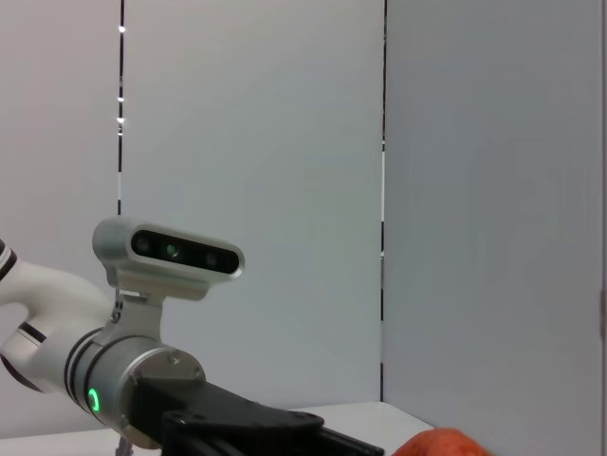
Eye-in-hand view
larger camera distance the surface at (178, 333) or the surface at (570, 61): The surface at (178, 333)
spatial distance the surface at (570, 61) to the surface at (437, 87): 225 mm
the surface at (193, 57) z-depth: 830 mm
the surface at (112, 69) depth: 795 mm
